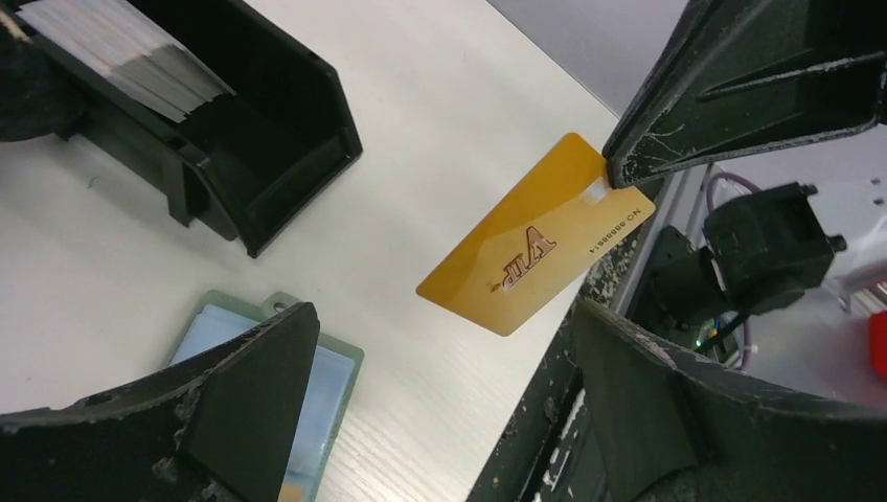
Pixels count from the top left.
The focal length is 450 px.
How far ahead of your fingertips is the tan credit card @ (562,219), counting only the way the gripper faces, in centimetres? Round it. 4 centimetres
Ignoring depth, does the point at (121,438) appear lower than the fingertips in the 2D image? yes
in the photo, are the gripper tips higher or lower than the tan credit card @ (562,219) lower
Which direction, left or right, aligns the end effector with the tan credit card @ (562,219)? right
